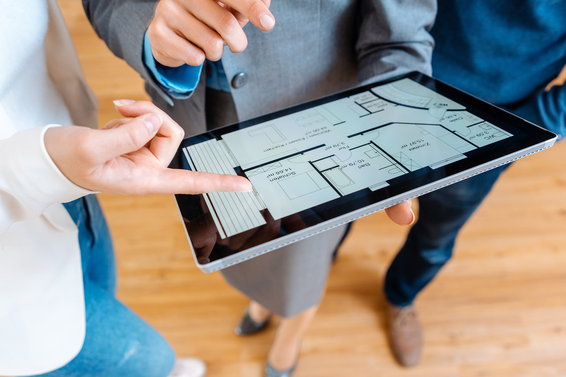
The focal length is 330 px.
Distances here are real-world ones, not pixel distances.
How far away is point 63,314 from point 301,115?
45 cm

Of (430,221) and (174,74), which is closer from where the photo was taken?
(174,74)

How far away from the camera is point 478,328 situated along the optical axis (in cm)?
110

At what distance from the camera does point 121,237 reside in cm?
138

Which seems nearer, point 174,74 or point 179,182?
point 179,182

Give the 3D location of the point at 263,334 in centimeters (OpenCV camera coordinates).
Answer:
(-7, 49, 113)

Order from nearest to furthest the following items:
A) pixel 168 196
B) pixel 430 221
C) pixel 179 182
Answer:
pixel 179 182
pixel 430 221
pixel 168 196

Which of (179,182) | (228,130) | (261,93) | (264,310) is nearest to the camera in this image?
(179,182)

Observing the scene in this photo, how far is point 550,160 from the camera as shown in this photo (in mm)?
1648

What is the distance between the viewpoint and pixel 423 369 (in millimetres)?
1036

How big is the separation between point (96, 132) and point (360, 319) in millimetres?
1078

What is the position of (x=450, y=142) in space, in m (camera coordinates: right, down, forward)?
(0.23, -0.06, 0.45)

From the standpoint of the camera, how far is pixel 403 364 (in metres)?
1.04

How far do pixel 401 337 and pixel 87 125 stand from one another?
104 centimetres

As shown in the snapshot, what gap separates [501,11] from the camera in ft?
2.12

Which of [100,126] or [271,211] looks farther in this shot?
[100,126]

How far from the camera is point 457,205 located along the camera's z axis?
0.82m

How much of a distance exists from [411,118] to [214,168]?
0.29 meters

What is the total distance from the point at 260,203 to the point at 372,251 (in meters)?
1.05

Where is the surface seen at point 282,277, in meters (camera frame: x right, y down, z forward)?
(0.00, 0.20, 0.76)

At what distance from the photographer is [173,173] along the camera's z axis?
0.35 m

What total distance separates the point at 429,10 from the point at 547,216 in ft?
4.16

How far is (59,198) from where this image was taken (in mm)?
349
